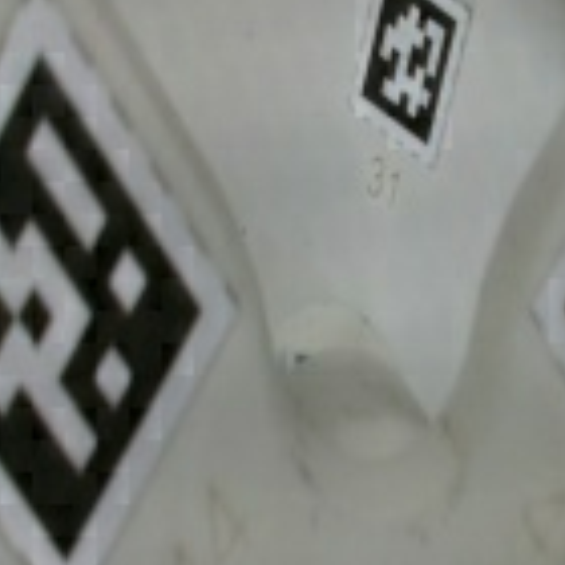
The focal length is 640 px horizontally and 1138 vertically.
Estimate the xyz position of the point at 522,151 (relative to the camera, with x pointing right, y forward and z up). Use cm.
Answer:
(6.2, 16.1, 1.9)

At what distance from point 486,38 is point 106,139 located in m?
0.14

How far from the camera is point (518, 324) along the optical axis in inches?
2.19

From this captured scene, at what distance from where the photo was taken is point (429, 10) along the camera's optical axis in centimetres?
16.9

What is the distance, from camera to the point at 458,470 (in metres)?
0.06

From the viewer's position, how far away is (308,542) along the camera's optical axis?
5.8 centimetres

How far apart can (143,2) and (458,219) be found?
0.270 ft

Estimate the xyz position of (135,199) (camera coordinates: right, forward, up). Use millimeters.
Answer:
(-12, 55, 4)

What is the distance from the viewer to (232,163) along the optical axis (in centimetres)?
15.5

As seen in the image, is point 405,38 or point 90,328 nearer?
point 90,328

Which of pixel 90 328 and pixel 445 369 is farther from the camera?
pixel 445 369

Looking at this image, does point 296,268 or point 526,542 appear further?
point 296,268

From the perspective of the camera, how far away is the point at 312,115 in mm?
165

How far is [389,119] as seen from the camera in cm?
17.0

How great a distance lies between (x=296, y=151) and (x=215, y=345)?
0.340ft

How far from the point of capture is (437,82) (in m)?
0.17

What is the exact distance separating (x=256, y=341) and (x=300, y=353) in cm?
10.0

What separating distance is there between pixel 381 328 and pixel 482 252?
27 mm

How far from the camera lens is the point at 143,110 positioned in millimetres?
55

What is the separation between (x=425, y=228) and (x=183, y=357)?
0.11m

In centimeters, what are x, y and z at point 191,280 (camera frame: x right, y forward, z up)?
(-0.8, 5.6, 0.0)
